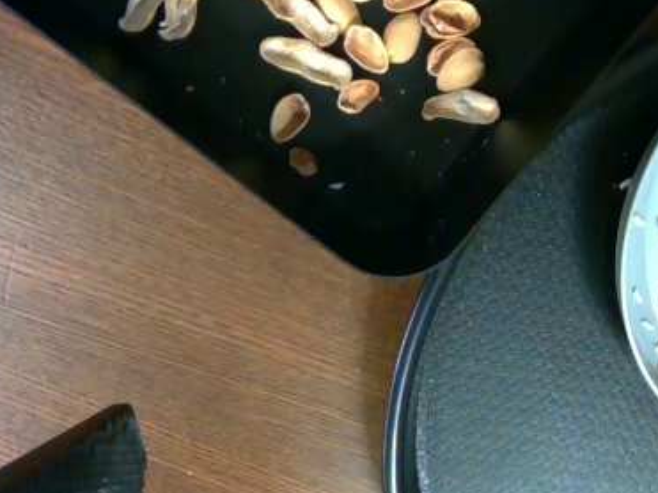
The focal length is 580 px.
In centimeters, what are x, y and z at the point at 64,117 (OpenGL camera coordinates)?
(-9.2, 4.6, -21.6)

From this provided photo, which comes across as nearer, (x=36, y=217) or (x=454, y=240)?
(x=454, y=240)

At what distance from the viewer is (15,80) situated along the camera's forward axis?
213 millimetres

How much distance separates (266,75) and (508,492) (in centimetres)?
20.6

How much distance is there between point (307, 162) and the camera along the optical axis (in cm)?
21.6

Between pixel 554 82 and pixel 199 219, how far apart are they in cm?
14.1

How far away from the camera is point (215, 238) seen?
22.7 centimetres

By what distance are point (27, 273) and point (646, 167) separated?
237 mm

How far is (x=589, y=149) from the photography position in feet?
0.703

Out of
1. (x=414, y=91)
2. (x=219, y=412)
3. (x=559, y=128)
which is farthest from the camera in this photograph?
(x=219, y=412)

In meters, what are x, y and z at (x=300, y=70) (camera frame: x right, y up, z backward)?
(-0.010, 0.063, -0.208)

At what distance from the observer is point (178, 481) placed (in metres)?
0.252

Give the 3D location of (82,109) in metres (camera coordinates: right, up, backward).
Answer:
(-0.086, 0.049, -0.215)

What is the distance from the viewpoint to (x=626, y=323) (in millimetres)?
220

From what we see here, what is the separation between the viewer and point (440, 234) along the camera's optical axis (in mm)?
200

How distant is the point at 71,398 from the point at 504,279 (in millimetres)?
177

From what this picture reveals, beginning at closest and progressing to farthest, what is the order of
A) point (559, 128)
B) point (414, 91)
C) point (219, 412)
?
point (559, 128) → point (414, 91) → point (219, 412)

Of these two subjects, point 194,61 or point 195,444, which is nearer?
point 194,61

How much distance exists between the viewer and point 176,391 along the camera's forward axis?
242 millimetres

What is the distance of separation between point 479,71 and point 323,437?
16.2 centimetres

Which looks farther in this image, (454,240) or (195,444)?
(195,444)

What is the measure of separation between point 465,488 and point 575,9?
0.206 meters

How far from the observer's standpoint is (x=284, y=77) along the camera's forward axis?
20.9cm
